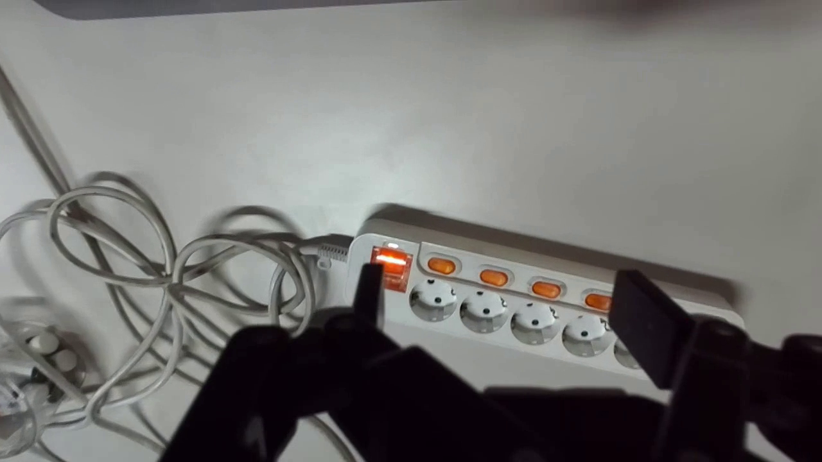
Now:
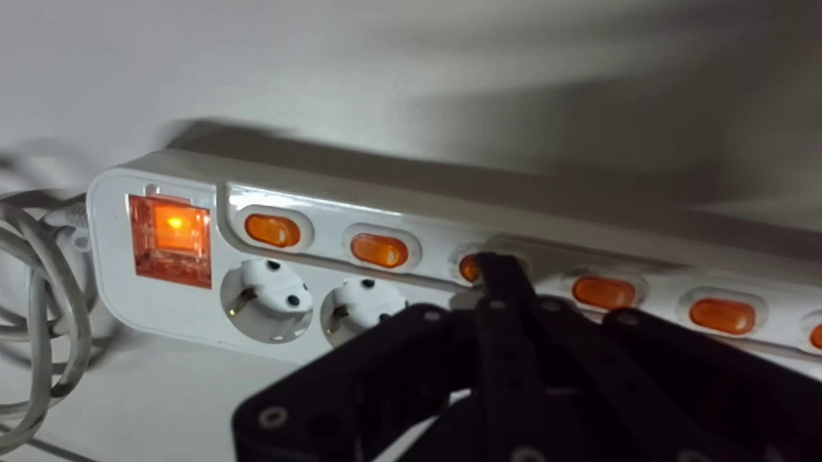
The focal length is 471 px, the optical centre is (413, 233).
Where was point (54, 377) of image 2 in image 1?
hidden
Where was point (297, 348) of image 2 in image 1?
[445, 325]
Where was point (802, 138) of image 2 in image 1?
[692, 232]
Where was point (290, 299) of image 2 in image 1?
[436, 299]
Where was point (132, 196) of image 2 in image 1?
[375, 247]
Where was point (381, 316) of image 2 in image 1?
[484, 309]
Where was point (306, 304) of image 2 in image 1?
[445, 302]
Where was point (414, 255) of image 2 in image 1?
[510, 280]
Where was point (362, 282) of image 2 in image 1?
[477, 292]
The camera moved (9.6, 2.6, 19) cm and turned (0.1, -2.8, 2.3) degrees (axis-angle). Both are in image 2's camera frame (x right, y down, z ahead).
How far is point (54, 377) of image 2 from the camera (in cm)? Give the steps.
Same point in image 1: hidden, so can't triangulate
Depth by eye ≈ 26.0 cm
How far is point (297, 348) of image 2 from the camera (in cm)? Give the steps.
Same point in image 1: (445, 325)
Lens distortion: small
Corrected for the turn = (445, 325) rotated by (-0.1, 2.8, -2.3) degrees = (472, 324)
Disparity in x = 472 − 297 = 175 px
Pixels from centre = 472 − 413 = 59 px
Depth = (focal length × move right − pixels from centre × move ahead) ÷ disparity = (471 × 9.6 − 59 × 19) ÷ 175 = (4521.6 − 1121) ÷ 175 = 3400.6 ÷ 175 = 19.4 cm
